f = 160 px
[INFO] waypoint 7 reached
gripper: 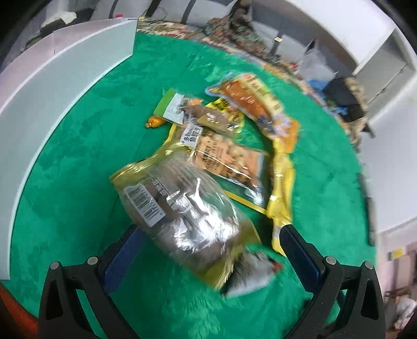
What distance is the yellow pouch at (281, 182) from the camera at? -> The camera is 19.4 centimetres from the yellow pouch at (281, 182).
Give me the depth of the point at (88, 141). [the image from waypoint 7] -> Around 15.3 centimetres.
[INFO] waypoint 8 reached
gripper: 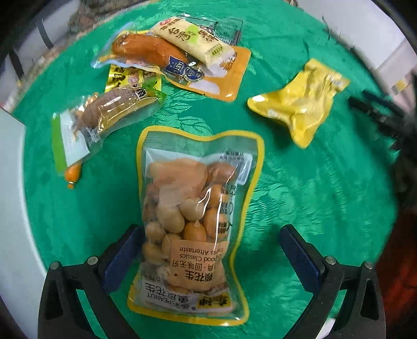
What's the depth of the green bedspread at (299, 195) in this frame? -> Its depth is about 12.5 centimetres.
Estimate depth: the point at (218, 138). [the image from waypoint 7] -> Estimated at 18.7 centimetres.
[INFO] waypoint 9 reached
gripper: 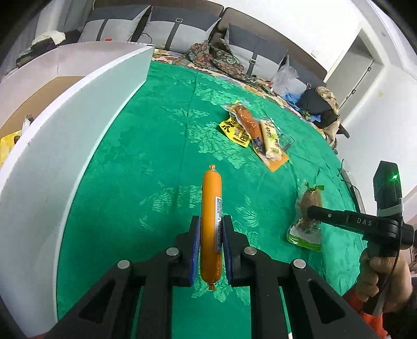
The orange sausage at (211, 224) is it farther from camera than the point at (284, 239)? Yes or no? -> No
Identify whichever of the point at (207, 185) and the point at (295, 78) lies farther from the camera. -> Farther: the point at (295, 78)
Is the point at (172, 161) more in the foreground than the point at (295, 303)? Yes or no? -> No
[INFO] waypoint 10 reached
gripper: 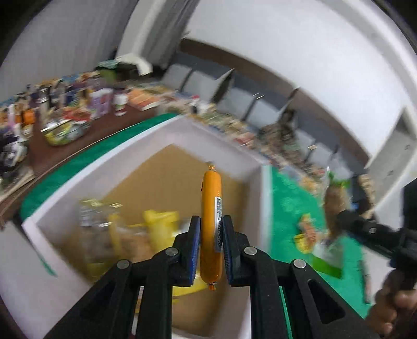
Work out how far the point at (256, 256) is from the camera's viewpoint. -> 7.2 centimetres from the camera.
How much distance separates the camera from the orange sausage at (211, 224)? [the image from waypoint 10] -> Approximately 11.0 centimetres.
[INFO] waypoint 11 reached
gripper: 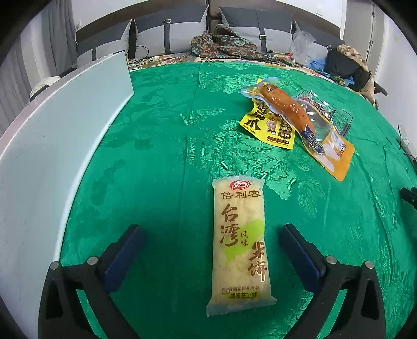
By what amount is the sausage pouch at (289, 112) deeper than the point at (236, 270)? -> Depth difference is 9.2 centimetres.
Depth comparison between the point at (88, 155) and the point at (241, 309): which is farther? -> The point at (88, 155).
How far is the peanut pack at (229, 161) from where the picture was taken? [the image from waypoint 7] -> The depth is 17.6 centimetres.
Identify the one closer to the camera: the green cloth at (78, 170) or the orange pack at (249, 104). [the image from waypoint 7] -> The nearer one is the green cloth.
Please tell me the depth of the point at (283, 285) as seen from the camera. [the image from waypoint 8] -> Looks like 11.0 centimetres.
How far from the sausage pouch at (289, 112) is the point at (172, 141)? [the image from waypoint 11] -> They're about 15.0 centimetres apart.
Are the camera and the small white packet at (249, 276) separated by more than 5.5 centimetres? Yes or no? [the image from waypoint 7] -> Yes
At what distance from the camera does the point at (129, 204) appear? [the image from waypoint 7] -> The depth is 10.6 centimetres.
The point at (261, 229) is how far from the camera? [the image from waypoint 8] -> Estimated at 11.9 centimetres.
